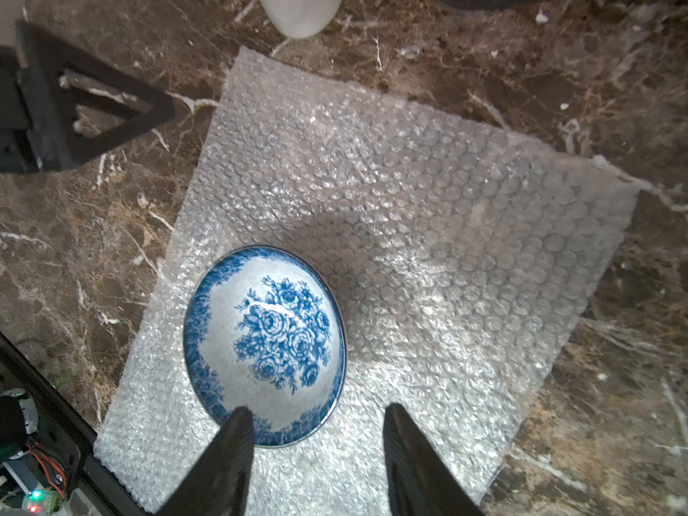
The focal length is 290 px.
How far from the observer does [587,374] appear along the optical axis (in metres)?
0.188

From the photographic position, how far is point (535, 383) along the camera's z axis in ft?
0.634

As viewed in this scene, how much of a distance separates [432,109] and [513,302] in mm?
134

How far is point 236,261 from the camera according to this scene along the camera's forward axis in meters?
0.187

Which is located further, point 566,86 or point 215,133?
point 215,133

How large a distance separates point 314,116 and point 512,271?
178mm

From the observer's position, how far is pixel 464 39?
0.208 metres

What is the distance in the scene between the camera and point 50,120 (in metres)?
0.137

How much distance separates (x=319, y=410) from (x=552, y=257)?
17.0 centimetres

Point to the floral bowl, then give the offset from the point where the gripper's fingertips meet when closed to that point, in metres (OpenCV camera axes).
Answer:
[264, 343], offset (-0.053, 0.011, 0.122)

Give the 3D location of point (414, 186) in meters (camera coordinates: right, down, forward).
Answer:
(0.049, -0.048, 0.212)

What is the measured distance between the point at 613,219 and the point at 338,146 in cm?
17.8

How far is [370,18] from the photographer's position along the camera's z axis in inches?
8.78

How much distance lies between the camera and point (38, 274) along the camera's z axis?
31.0 centimetres

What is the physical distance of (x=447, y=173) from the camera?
0.682 ft

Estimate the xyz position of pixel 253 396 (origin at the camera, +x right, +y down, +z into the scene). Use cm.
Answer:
(-6.6, 9.3, 20.3)

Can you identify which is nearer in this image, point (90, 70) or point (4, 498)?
point (90, 70)
